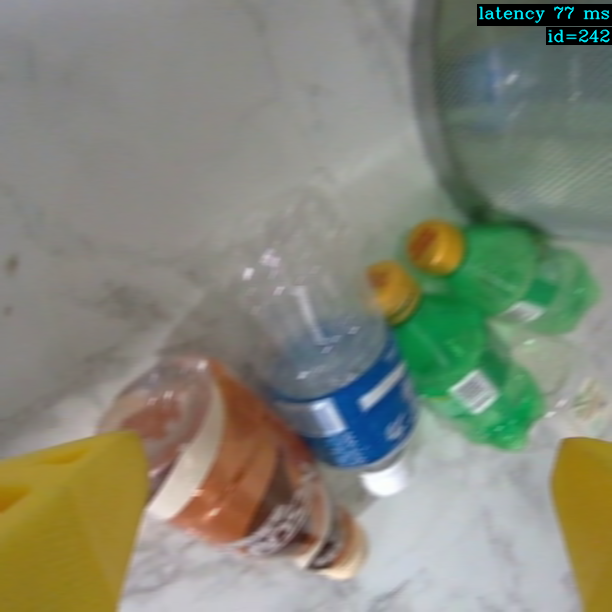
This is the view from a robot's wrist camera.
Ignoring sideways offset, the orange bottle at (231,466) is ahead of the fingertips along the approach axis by 54 mm.
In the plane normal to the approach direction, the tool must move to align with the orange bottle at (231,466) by 41 mm to the left and 62 mm down.
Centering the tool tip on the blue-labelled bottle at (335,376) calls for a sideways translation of 6 mm to the left.
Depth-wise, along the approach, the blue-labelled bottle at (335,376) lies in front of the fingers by 99 mm.
